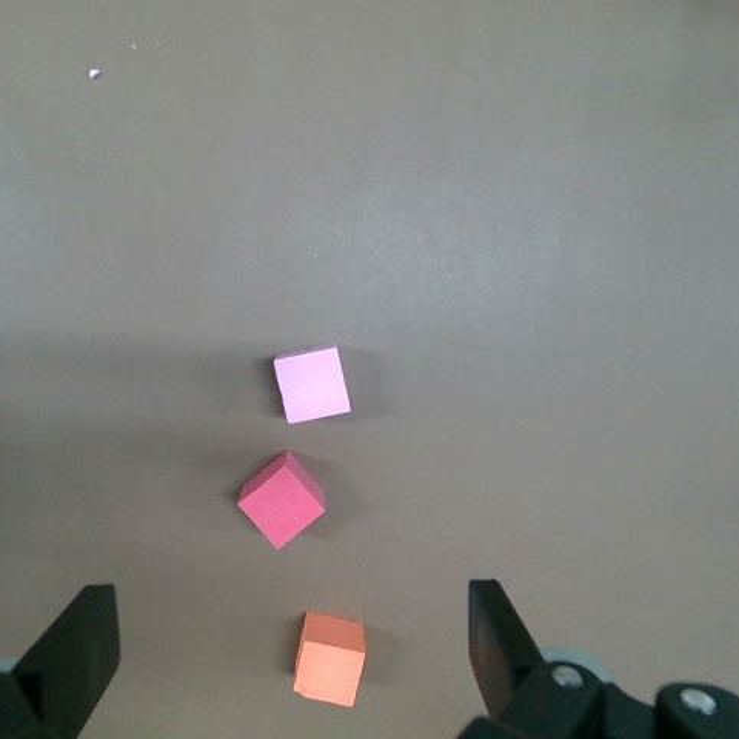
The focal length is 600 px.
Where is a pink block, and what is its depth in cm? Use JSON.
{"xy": [308, 376], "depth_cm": 54.5}
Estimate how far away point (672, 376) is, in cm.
60.7
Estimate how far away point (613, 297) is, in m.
0.60
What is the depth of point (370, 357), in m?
0.60
